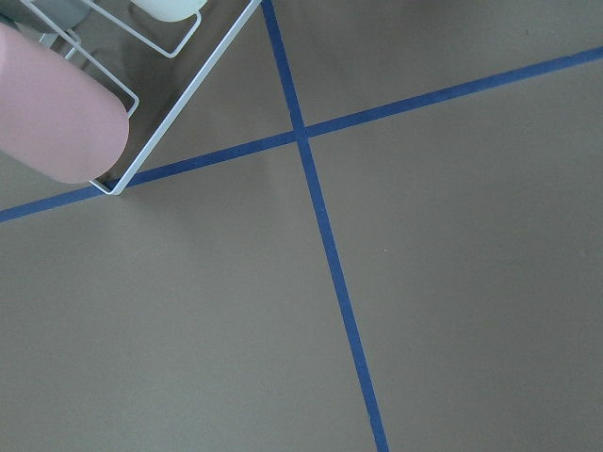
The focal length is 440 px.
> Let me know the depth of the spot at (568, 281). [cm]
Maybe 37.0 centimetres.
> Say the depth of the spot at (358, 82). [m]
Somewhere near 0.373 metres.
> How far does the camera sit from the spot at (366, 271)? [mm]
It's about 378 millimetres away.
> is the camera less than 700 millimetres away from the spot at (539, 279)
yes
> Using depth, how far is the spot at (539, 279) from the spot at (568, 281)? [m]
It's about 0.024 metres.
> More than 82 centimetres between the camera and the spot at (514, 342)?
no
